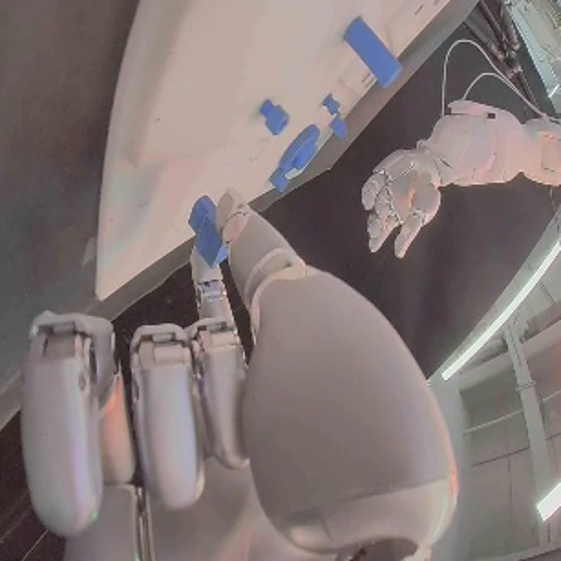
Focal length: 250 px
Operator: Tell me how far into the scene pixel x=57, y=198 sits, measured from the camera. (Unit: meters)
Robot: About 0.073m.
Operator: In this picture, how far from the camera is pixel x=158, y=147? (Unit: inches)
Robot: Estimated at 3.3in.
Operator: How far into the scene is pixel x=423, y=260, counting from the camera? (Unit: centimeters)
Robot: Looks like 111.5cm.
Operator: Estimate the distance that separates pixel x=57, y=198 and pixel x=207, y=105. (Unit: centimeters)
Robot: I'd say 6.8cm.
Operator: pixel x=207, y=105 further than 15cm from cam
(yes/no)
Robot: No.
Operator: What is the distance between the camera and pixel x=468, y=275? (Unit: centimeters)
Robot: It's roughly 108.2cm from the lens.
